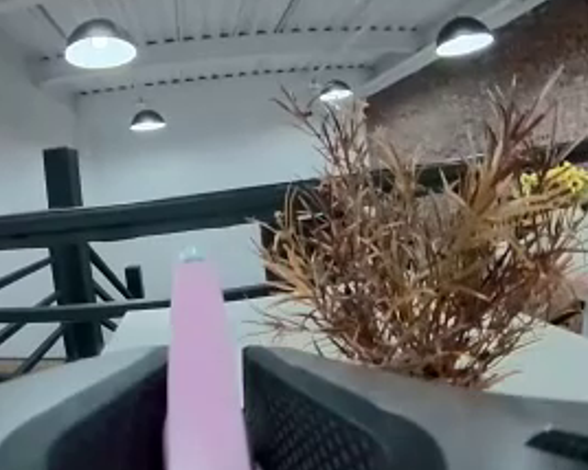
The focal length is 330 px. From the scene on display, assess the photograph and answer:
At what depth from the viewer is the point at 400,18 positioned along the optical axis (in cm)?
394.4

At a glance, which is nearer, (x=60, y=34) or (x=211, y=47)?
(x=60, y=34)

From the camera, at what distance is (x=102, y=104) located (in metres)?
4.129

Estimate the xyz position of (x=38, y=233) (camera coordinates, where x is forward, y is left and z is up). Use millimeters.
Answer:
(637, 598, -16)

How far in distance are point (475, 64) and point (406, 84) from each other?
1.197 metres

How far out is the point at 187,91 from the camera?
4567 mm

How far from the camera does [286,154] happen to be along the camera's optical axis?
16.983ft

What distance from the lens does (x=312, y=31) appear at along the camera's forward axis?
4032mm

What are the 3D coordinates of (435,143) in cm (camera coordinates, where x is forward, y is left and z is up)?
(467.9, -207.4, 124.5)

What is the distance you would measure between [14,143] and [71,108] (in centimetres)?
171.9

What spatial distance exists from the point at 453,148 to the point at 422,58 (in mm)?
1307

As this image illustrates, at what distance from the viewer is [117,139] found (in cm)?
428.2

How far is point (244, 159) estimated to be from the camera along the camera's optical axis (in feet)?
16.325

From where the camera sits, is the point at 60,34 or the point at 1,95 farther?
the point at 60,34

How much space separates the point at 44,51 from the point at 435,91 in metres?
5.201

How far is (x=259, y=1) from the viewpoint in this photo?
3025 mm

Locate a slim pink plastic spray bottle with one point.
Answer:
[200, 422]

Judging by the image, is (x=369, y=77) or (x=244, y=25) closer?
(x=244, y=25)
